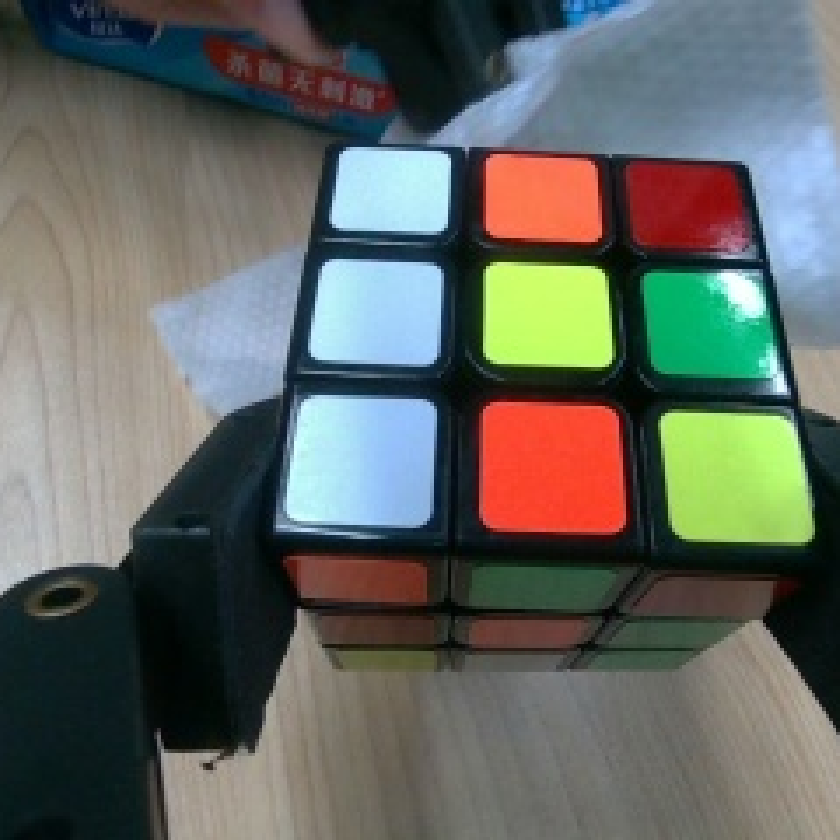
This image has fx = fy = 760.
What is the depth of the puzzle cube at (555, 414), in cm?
7.2
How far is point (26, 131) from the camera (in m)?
0.232
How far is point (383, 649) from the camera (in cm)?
9.8
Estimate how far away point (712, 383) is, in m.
0.074
